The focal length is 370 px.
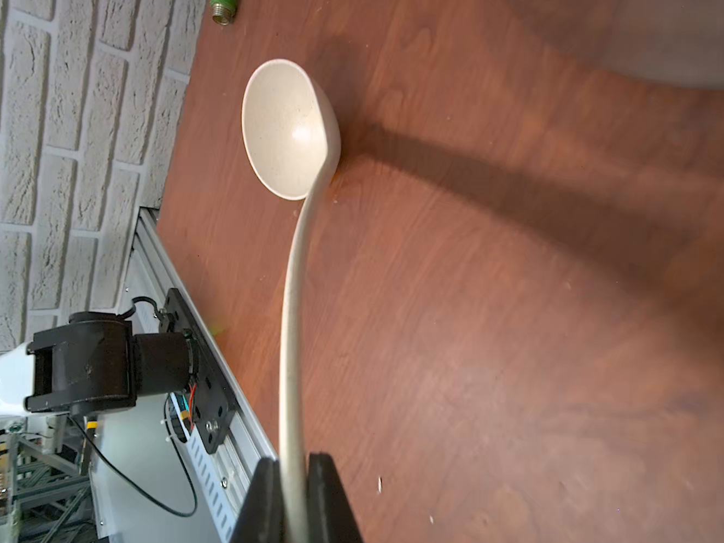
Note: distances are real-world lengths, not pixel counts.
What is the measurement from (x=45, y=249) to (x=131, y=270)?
0.419 ft

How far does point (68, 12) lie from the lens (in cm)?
39.8

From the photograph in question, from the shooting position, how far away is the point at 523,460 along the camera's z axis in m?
0.177

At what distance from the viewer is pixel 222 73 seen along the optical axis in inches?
15.51

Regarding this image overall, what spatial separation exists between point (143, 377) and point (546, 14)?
394 mm

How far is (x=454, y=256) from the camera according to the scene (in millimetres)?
202

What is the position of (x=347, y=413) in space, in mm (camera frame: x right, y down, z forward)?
(-12, 88, 245)

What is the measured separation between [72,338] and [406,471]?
29.7cm

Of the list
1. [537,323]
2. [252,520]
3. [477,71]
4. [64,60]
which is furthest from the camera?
[64,60]

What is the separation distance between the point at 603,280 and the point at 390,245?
0.104 m

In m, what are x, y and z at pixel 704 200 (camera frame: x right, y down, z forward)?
(0.112, -0.022, 0.145)

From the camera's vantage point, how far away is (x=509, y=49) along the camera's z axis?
7.43 inches

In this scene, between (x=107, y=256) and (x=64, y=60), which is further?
(x=107, y=256)

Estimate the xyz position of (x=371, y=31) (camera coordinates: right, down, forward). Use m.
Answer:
(0.004, -0.147, 0.247)

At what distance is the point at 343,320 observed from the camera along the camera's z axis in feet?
0.824

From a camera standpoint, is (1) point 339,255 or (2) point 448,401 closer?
(2) point 448,401

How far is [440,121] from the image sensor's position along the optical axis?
211mm

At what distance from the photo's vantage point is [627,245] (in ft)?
0.515

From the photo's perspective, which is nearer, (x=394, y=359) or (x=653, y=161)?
(x=653, y=161)

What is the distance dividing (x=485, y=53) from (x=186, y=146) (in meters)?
0.393

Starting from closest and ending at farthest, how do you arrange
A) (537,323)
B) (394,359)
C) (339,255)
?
1. (537,323)
2. (394,359)
3. (339,255)

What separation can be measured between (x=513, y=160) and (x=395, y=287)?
0.086 metres

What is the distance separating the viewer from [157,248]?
50.3cm
